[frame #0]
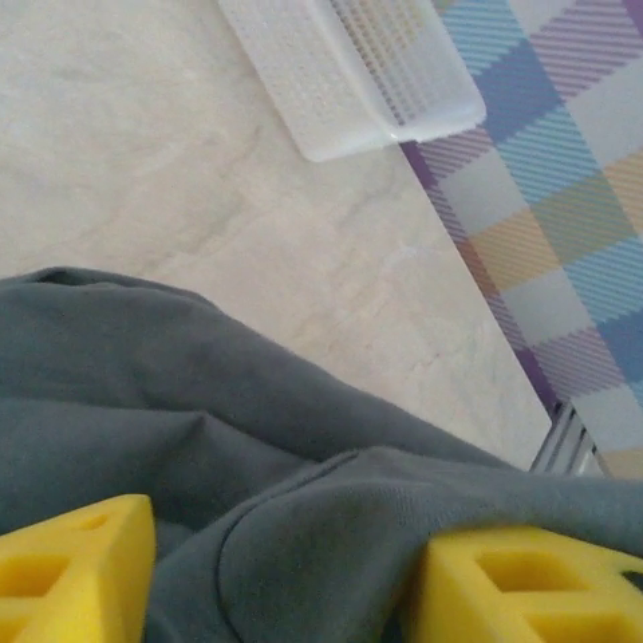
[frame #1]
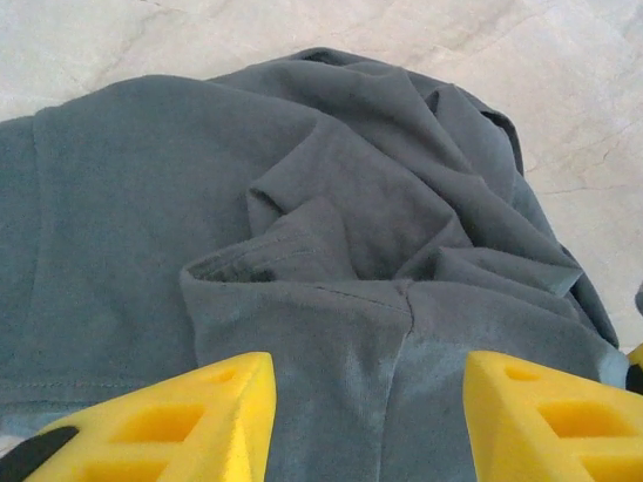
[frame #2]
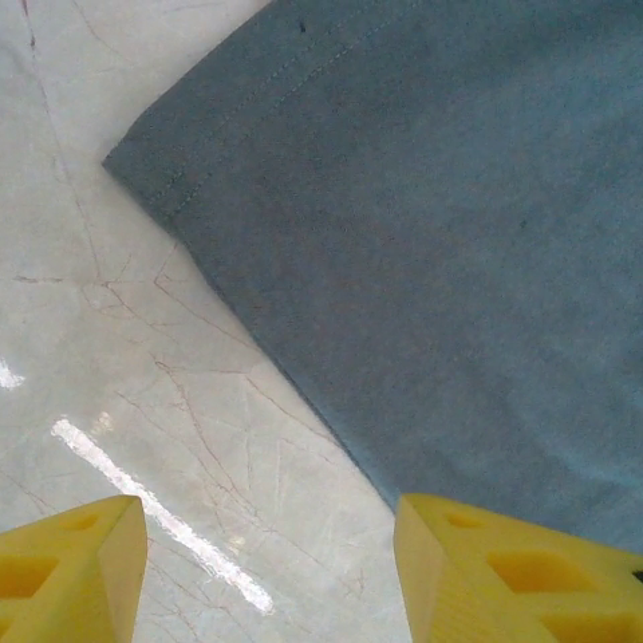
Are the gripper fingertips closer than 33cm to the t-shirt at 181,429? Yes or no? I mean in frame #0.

yes

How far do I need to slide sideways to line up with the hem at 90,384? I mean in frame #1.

10.7cm to the left

